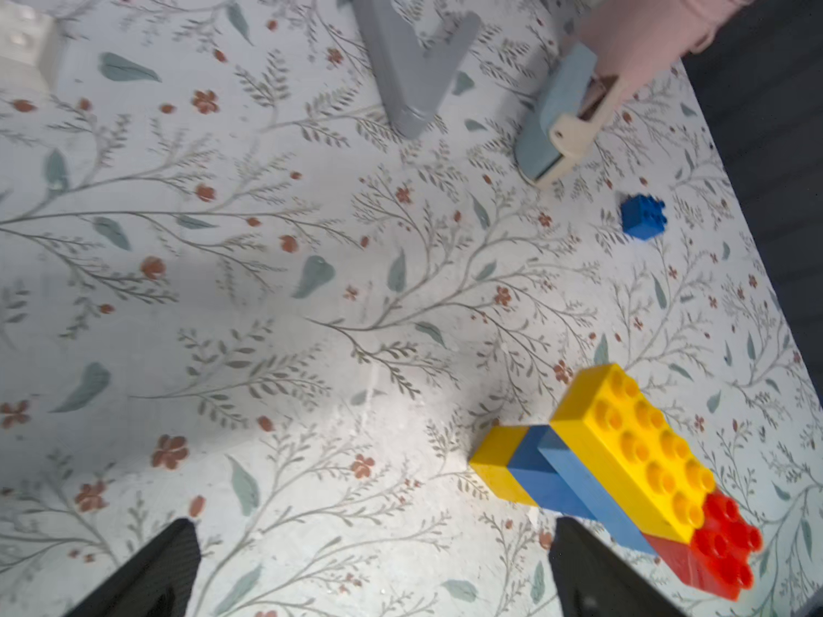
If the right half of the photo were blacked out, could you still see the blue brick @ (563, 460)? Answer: no
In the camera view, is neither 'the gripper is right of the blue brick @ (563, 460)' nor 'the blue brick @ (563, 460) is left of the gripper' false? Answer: no
